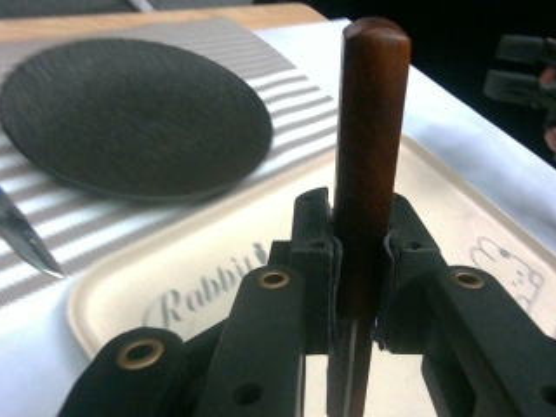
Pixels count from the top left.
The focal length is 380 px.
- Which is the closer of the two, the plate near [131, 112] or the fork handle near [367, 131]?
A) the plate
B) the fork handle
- B)
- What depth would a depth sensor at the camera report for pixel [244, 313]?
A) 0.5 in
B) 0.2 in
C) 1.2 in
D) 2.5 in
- D)
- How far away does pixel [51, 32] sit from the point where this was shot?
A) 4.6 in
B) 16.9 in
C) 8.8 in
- B)
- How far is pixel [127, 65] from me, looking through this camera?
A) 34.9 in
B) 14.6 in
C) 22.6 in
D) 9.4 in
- B)
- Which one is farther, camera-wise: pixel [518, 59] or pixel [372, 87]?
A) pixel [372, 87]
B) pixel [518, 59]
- B)
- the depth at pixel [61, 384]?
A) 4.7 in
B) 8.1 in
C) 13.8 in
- B)
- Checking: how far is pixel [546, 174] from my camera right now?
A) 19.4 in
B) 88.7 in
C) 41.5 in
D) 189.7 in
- A)
